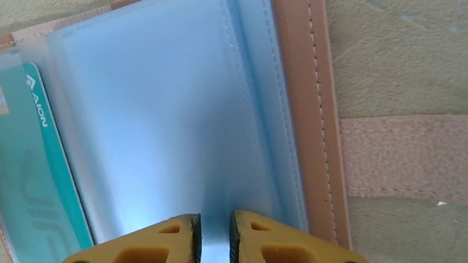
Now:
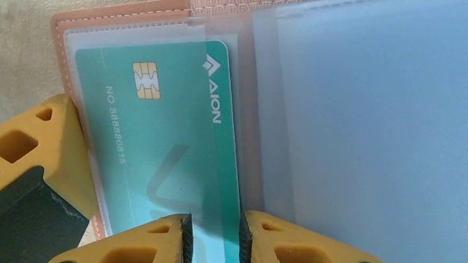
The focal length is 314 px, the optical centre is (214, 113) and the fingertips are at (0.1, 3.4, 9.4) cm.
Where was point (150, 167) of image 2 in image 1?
[18, 171]
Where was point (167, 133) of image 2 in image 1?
[20, 142]
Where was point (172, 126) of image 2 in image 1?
[21, 135]
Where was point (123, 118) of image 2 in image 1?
out of view
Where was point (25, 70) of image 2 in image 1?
out of view
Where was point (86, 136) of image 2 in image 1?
out of view
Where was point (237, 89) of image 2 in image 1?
[51, 97]
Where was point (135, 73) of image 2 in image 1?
out of view
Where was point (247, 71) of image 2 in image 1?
[57, 83]
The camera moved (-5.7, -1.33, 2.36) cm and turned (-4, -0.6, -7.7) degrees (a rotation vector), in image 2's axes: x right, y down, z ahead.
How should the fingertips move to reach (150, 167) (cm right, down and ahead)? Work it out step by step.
In image 1: (18, 171)
Lens distortion: small
Corrected for the turn = (18, 171) rotated by (4, 0.6, 7.7) degrees = (20, 122)
Shift in x = 20 - 150 = -130 px
Pixels from centre = 20 - 214 = -194 px
Depth = (focal length × move right - pixels from centre × move ahead) / shift = (314 × (-5.7) - (-194) × 2.36) / (-130) = (-1789.8 - (-457.84)) / (-130) = -1331.96 / (-130) = 10.2 cm
Right of the camera = (x - centre x) × depth / focal length = (150 - 214) × 10.2 / 314 = -2.1 cm
Down from the camera = (y - centre y) × depth / focal length = (167 - 113) × 10.2 / 314 = 1.8 cm
Offset = (right, down, depth) - fingertips = (-2.1, 1.8, 10.2) - (0.1, 3.4, 9.4) = (-2.2, -1.6, 0.8) cm
Between the fingers? maybe
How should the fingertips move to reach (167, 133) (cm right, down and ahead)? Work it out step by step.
In image 1: (20, 142)
Lens distortion: small
Corrected for the turn = (20, 142) rotated by (4, 0.6, 7.7) degrees = (24, 94)
Shift in x = 24 - 167 = -143 px
Pixels from centre = 24 - 214 = -190 px
Depth = (focal length × move right - pixels from centre × move ahead) / shift = (314 × (-5.7) - (-190) × 2.36) / (-143) = (-1789.8 - (-448.4)) / (-143) = -1341.4 / (-143) = 9.4 cm
Right of the camera = (x - centre x) × depth / focal length = (167 - 214) × 9.4 / 314 = -1.4 cm
Down from the camera = (y - centre y) × depth / focal length = (133 - 113) × 9.4 / 314 = 0.6 cm
Offset = (right, down, depth) - fingertips = (-1.4, 0.6, 9.4) - (0.1, 3.4, 9.4) = (-1.5, -2.8, 0.0) cm
Between the fingers? no
